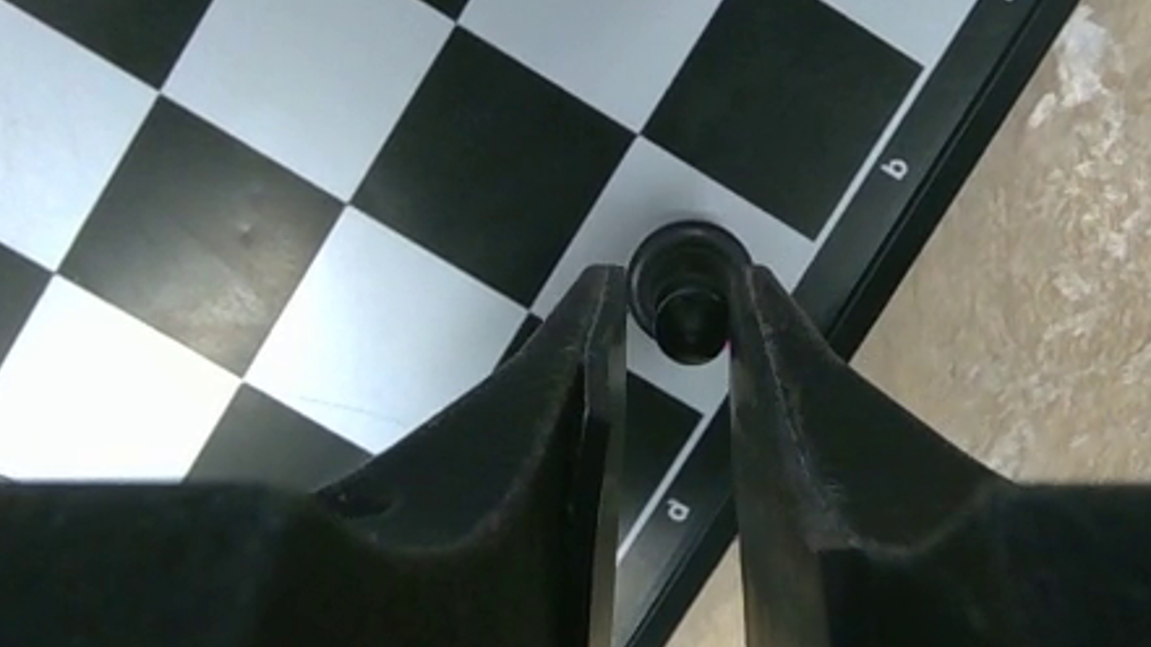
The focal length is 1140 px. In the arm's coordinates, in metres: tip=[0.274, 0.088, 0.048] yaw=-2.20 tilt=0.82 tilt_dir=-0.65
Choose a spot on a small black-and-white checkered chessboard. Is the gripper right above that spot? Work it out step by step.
Small black-and-white checkered chessboard: at (181, 11)
Spot straight below the gripper: (677, 286)
Error right in the image ≈ -0.072 m
Error up in the image ≈ 0.038 m
Image right, in the arm's axes = (cos(yaw), sin(yaw)) = (cos(-2.20), sin(-2.20)) = (-0.589, -0.808)
Image up, in the arm's axes = (-sin(yaw), cos(yaw)) = (0.808, -0.589)
Move = error right * image right + error up * image up = -0.072 * (-0.589, -0.808) + 0.038 * (0.808, -0.589) = (0.073, 0.036) m
New position = tip + move = (0.274, 0.088) + (0.073, 0.036) = (0.347, 0.124) m
Distance to move = sqrt(0.073^2 + 0.036^2) = 0.081 m
Lined up (within 0.02 m)? 0.081 >= 0.02, so no
